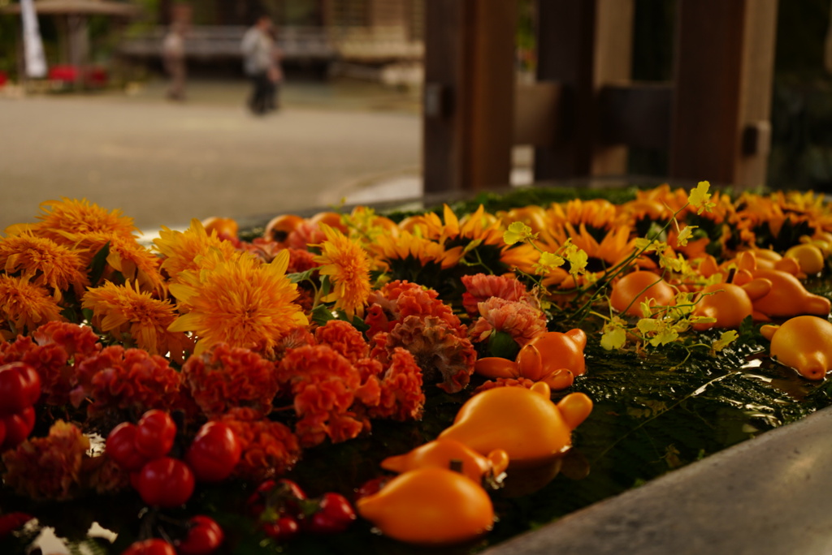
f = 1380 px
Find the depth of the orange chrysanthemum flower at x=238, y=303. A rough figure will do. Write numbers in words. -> Seventy-three centimetres
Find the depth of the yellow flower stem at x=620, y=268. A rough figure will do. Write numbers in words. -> Ninety-one centimetres
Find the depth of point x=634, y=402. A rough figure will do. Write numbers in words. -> Eighty centimetres
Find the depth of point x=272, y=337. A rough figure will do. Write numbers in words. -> Seventy-three centimetres
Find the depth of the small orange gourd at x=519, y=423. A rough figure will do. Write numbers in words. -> Seventy centimetres
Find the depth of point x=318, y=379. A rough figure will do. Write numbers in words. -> Sixty-nine centimetres
